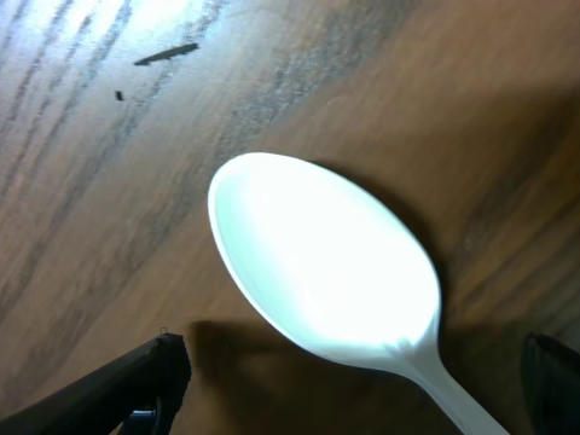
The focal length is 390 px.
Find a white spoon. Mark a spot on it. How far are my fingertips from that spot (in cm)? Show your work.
Where the fingertips would meet: at (345, 357), depth: about 9.5 cm
White spoon: at (329, 265), depth: about 9.5 cm
Forward = object depth - fingertip depth = 9.5 - 9.5 = 0.0 cm
Right of the fingertips: about -0.4 cm
Down from the fingertips: about -2.2 cm
Distance = sqrt(forward^2 + right^2 + down^2) = sqrt(0.0^2 + (-0.4)^2 + (-2.2)^2) = 2.2 cm
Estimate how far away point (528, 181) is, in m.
0.093
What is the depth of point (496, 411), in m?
0.114
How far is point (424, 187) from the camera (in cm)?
9.3
